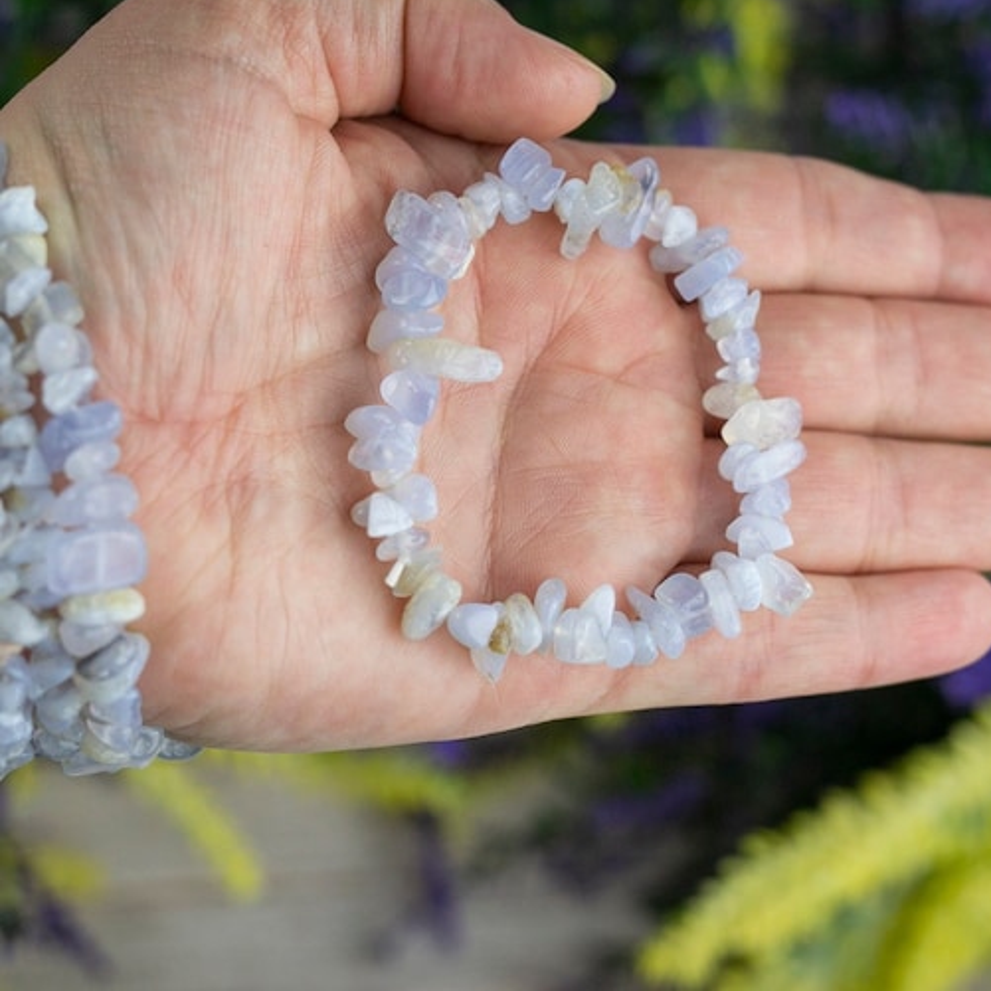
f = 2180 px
The estimated width of the white gemstone chip near column 764, row 422 is 0.7 cm.
Between the light blue gemstone chip near column 95, row 560 and the white gemstone chip near column 764, row 422, the one lying at greater depth is the white gemstone chip.
The maximum extent of the white gemstone chip near column 764, row 422 is roughly 1.2 cm.
The estimated distance from the white gemstone chip near column 764, row 422 to the light blue gemstone chip near column 95, row 560 is 10.2 cm.
The true length of the light blue gemstone chip near column 95, row 560, not its pixel size, is 1.3 cm.
